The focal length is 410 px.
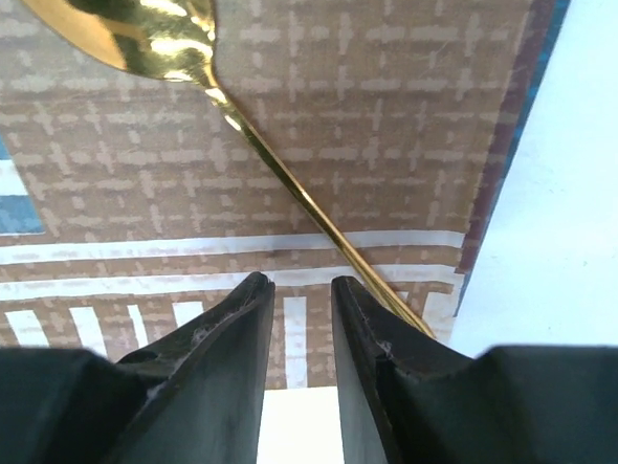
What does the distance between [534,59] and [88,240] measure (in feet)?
0.53

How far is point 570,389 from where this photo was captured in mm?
32

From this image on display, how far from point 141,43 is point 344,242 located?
9.4 centimetres

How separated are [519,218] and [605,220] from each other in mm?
38

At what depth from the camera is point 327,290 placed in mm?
172

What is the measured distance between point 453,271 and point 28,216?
0.16m

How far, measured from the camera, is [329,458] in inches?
10.11

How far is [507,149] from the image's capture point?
13.9 cm

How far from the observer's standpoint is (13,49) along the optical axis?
11.2 cm

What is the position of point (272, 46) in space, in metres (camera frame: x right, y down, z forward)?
(-0.010, -0.053, 0.117)

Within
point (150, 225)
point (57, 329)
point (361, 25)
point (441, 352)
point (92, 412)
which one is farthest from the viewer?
point (57, 329)

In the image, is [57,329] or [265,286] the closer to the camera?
[265,286]

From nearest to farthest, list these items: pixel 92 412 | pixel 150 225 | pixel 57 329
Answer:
1. pixel 92 412
2. pixel 150 225
3. pixel 57 329

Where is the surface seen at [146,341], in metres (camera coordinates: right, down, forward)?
(-0.071, 0.048, 0.179)

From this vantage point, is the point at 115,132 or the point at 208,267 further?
the point at 208,267

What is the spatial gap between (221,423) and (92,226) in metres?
0.11

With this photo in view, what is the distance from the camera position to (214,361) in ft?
0.23

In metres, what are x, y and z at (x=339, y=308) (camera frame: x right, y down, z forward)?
(0.009, 0.021, 0.115)

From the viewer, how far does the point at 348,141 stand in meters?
0.14

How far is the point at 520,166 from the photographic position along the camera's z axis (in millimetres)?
145

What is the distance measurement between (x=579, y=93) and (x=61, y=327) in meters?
0.21

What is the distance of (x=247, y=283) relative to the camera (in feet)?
0.41

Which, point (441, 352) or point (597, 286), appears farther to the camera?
point (597, 286)
